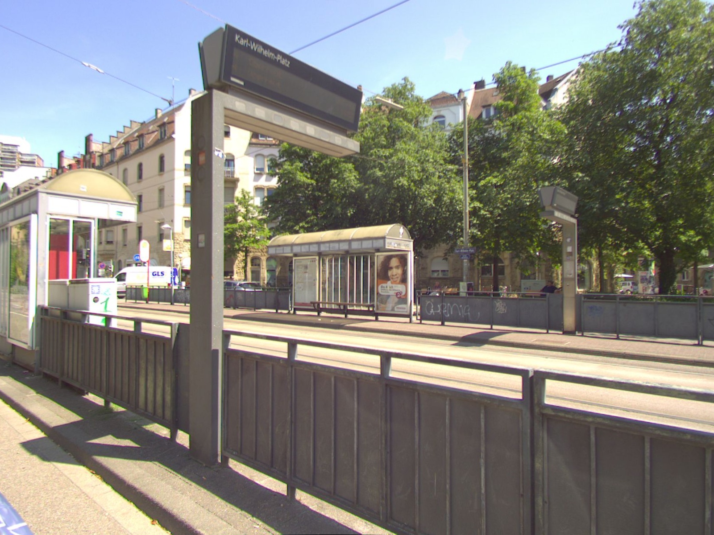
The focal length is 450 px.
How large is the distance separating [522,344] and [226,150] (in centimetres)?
812

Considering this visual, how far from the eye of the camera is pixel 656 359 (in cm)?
806

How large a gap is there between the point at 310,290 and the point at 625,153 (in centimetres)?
1425

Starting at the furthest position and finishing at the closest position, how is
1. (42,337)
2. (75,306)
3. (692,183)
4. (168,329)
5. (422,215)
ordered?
(422,215), (692,183), (168,329), (42,337), (75,306)

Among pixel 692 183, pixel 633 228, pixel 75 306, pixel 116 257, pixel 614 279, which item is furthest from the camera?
pixel 116 257

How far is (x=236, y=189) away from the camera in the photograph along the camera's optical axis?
1768 inches

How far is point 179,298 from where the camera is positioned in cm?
2227

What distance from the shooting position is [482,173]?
25.7 metres

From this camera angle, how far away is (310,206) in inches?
1209

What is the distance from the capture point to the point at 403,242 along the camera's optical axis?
43.1 ft

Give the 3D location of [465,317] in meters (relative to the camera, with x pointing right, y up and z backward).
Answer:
(2.96, -1.34, -12.41)

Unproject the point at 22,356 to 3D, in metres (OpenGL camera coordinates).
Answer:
(-5.04, -1.31, -6.44)

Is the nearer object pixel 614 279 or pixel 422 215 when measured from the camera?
pixel 422 215

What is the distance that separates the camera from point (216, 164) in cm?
316

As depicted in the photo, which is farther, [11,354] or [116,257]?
[116,257]

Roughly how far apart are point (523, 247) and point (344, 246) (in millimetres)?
14751

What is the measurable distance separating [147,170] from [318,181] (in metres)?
25.6

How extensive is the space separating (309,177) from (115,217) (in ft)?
75.0

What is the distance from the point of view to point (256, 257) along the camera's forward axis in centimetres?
4513

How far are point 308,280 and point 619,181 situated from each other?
468 inches

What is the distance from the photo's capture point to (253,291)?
18300mm

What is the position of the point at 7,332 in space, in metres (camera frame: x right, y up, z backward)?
(-5.50, -1.00, -6.73)

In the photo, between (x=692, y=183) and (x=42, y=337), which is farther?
(x=692, y=183)
